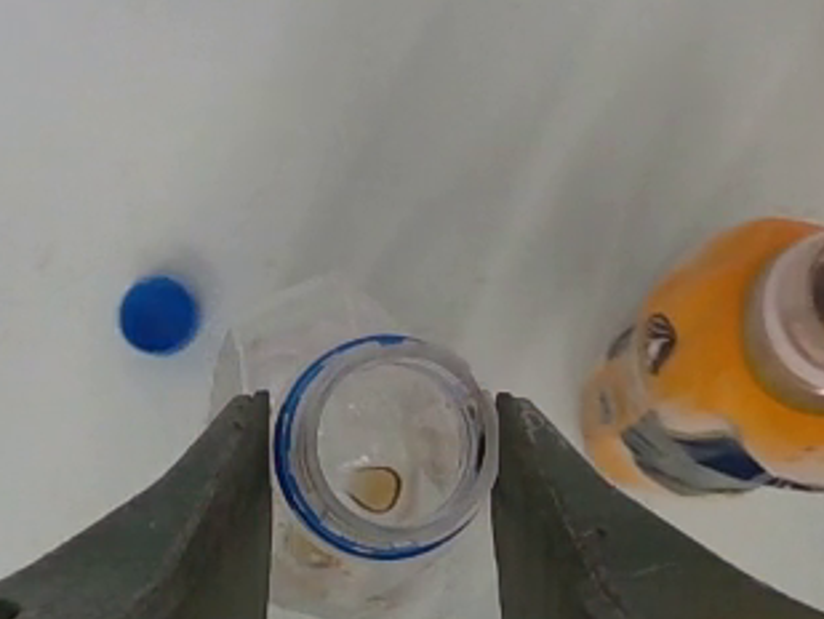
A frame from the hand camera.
- A robot reported the short bottle @ (774, 364) as the less distant object compared with the blue cap @ (158, 308). Was that report accurate?
Options: yes | no
- yes
- In a left-right flipped copy of this picture, which side would the blue cap @ (158, 308) be on relative to the short bottle @ (774, 364), right or left?
Options: left | right
- right
- If the blue cap @ (158, 308) were pushed straight toward the short bottle @ (774, 364), which way would it move from the camera's view, right or left?
Options: left | right
- right
